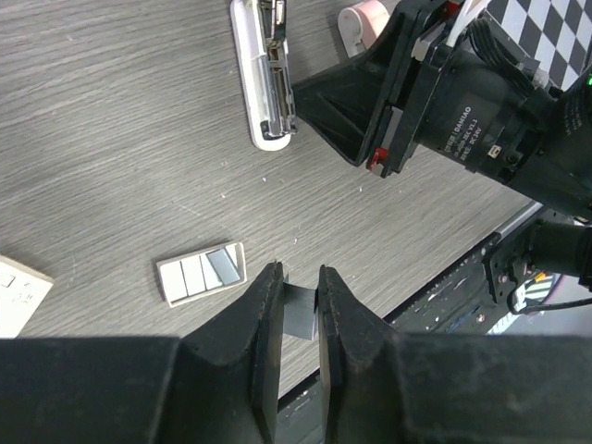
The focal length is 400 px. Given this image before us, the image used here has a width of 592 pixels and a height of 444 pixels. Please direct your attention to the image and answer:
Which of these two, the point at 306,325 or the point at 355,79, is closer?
the point at 306,325

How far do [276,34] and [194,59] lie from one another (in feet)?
0.183

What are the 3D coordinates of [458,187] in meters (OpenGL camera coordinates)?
(0.174, 0.037, -0.423)

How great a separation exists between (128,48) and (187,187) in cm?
9.0

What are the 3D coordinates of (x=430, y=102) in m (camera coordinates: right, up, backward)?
(0.070, 0.062, -0.205)

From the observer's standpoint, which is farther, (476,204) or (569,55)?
(569,55)

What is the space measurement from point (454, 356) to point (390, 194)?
0.349 meters

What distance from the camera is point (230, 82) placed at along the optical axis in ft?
0.912

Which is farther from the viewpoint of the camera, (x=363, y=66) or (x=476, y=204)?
(x=476, y=204)

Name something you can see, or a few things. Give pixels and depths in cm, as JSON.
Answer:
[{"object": "stapler", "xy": [265, 80], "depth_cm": 27.4}]

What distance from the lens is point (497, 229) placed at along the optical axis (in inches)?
18.71

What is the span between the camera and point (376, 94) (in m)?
0.233

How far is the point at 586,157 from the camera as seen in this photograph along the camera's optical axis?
15.3 centimetres

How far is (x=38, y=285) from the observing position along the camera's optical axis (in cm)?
21.7

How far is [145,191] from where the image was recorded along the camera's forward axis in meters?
0.257

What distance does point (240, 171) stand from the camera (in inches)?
11.40

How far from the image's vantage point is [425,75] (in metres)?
0.190

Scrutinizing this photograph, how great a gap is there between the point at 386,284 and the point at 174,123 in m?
0.240
